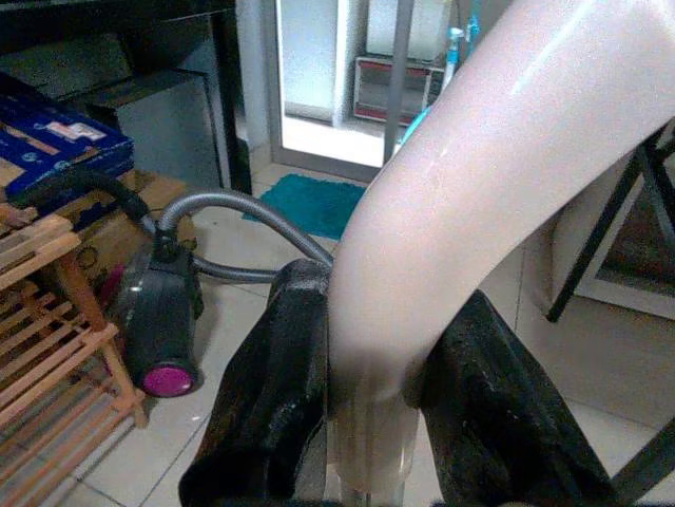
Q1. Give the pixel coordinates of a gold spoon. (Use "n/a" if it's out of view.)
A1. n/a

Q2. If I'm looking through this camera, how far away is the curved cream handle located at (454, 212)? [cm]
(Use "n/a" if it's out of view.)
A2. 5.7

